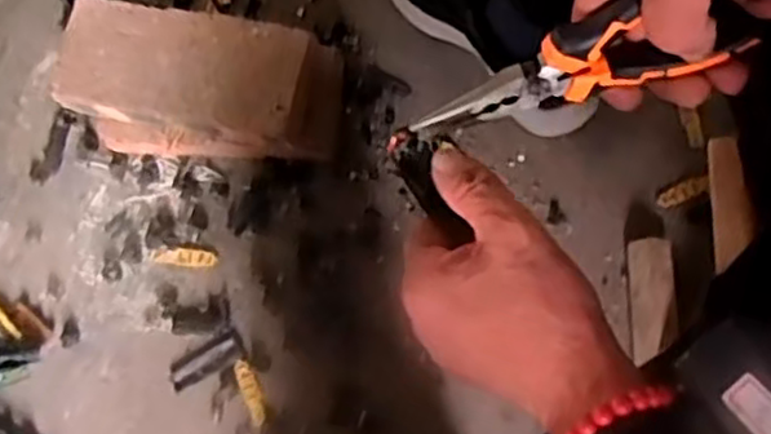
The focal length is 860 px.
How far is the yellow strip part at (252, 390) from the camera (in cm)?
80.7
